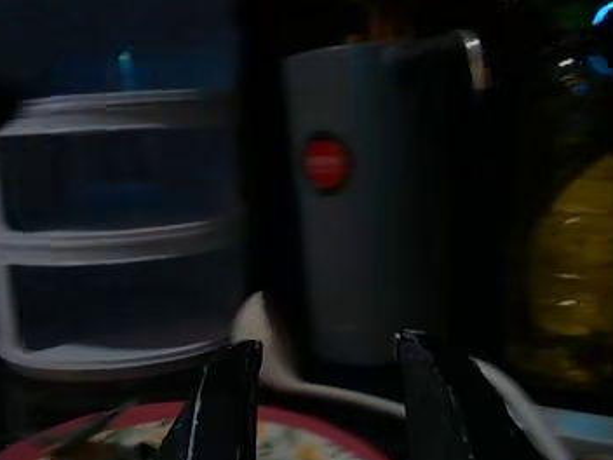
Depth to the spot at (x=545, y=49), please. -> approximately 48.6 cm
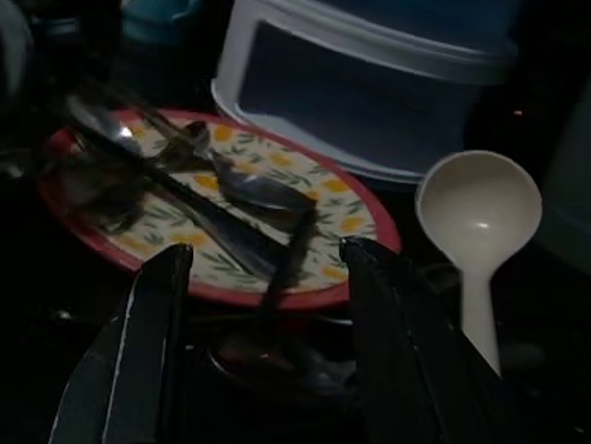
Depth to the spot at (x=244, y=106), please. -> approximately 48.0 cm
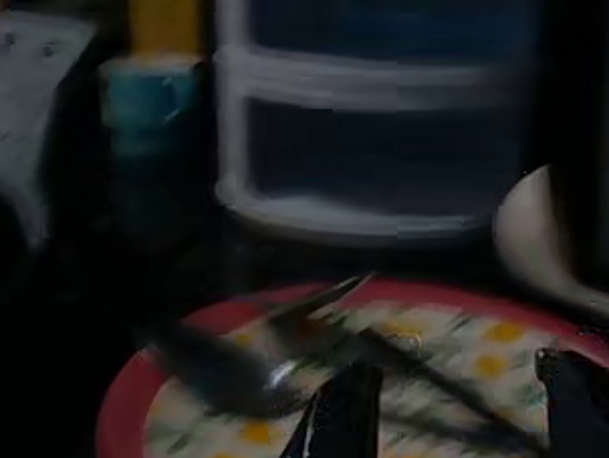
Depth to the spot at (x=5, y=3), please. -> approximately 78.1 cm
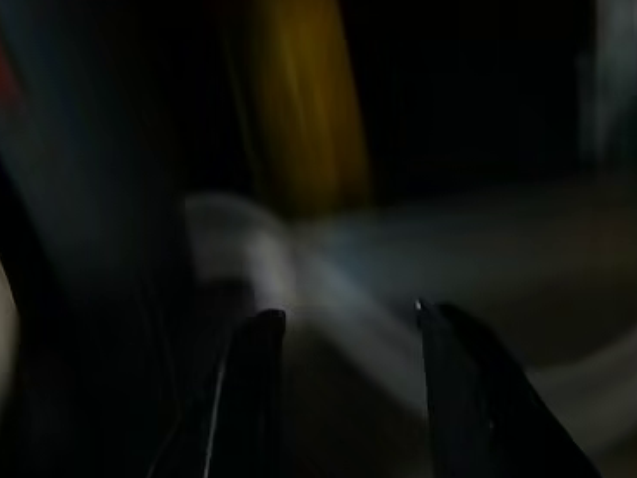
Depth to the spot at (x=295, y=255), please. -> approximately 44.9 cm
